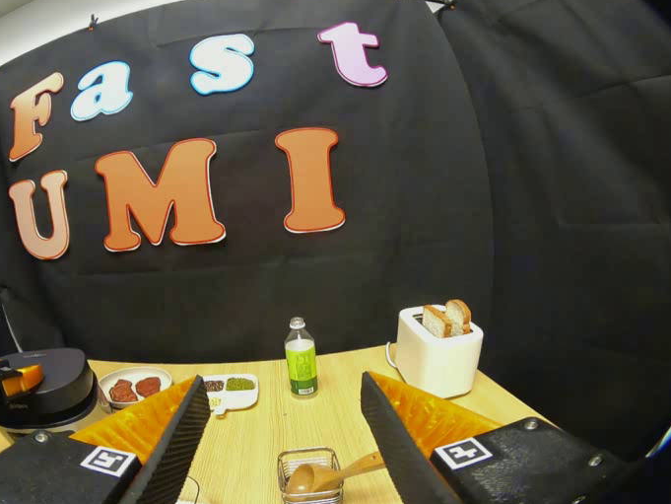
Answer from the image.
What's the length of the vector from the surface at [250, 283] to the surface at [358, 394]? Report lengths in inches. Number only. 16.8
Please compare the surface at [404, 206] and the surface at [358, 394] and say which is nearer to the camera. surface at [358, 394]
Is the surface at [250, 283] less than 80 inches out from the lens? Yes
